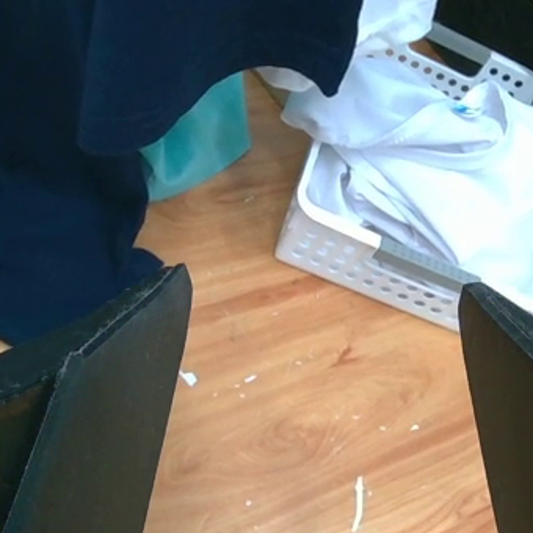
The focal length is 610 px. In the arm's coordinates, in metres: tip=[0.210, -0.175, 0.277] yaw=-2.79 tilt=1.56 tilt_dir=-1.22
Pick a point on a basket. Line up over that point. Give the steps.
Basket: at (322, 242)
Where the gripper would land: (152, 526)
Offset right in the image ~ 0.074 m
Offset up in the image ~ 0.183 m
Image right, in the arm's axes = (cos(yaw), sin(yaw)) = (cos(-2.79), sin(-2.79)) = (-0.939, -0.344)
Image up, in the arm's axes = (-sin(yaw), cos(yaw)) = (0.344, -0.939)
Move = offset right * image right + offset up * image up = 0.074 * (-0.939, -0.344) + 0.183 * (0.344, -0.939) = (-0.007, -0.197) m
Target = tip + move = (0.210, -0.175) + (-0.007, -0.197) = (0.203, -0.372) m
Length of the move = sqrt((-0.007)**2 + (-0.197)**2) = 0.197 m
Lined up before the move (within 0.02 m)? 0.197 >= 0.02, so no
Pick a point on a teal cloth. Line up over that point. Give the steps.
Teal cloth: at (207, 140)
Where the gripper would land: (152, 526)
Offset right in the image ~ -0.017 m, ignoring height (the point only appears right of the landing spot because of the viewpoint)
Offset up in the image ~ 0.283 m
Image right, in the arm's axes = (cos(yaw), sin(yaw)) = (cos(-2.79), sin(-2.79)) = (-0.939, -0.344)
Image up, in the arm's axes = (-sin(yaw), cos(yaw)) = (0.344, -0.939)
Move = offset right * image right + offset up * image up = -0.017 * (-0.939, -0.344) + 0.283 * (0.344, -0.939) = (0.113, -0.260) m
Target = tip + move = (0.210, -0.175) + (0.113, -0.260) = (0.323, -0.435) m
Length of the move = sqrt(0.113**2 + (-0.260)**2) = 0.283 m
Lined up before the move (within 0.02 m)? 0.283 >= 0.02, so no
